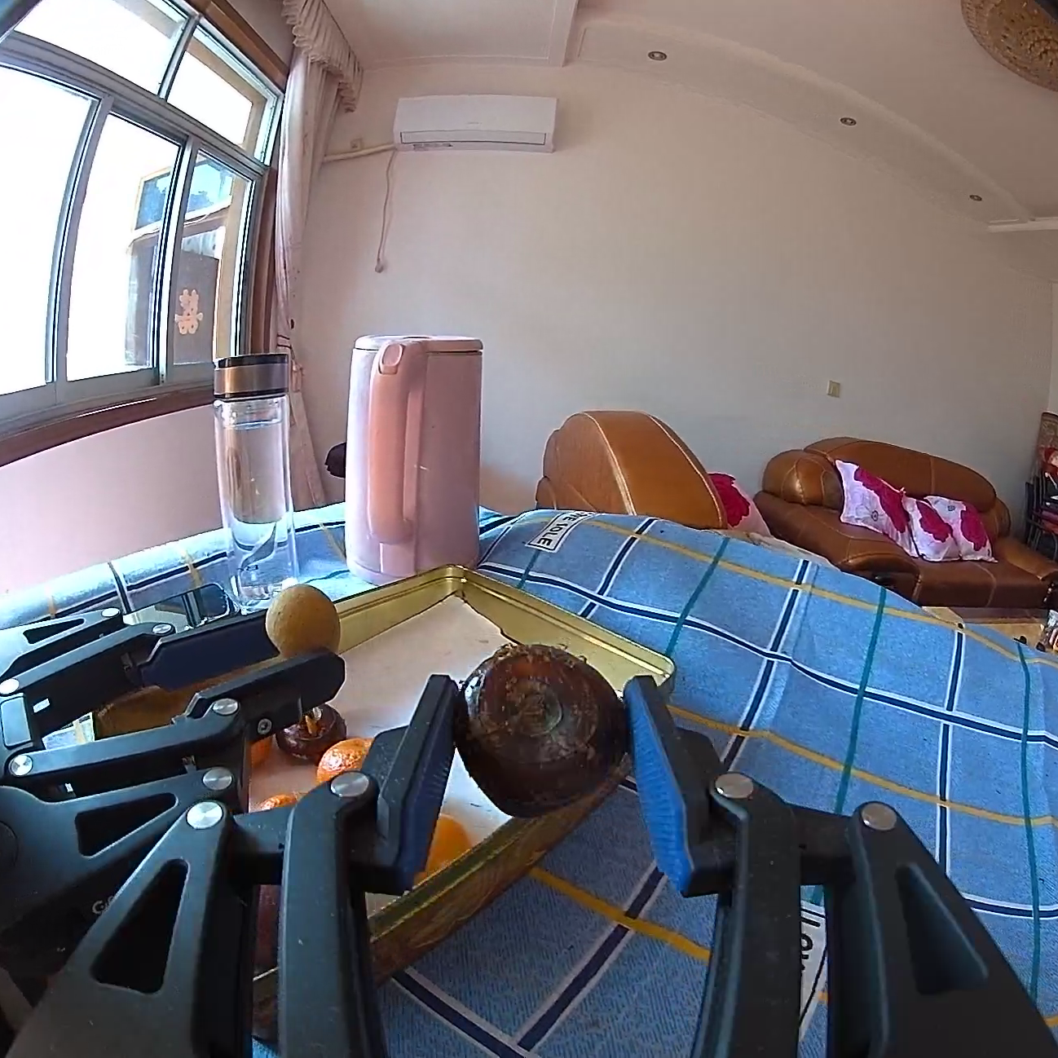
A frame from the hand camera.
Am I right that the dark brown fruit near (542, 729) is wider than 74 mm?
no

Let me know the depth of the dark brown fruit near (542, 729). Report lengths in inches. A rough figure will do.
Around 4 in.

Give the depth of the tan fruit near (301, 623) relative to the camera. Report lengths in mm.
Estimated at 151 mm.

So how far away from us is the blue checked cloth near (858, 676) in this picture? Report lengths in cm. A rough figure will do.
I'd estimate 31 cm.

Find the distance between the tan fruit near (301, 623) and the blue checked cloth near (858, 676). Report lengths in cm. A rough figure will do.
36 cm or so.

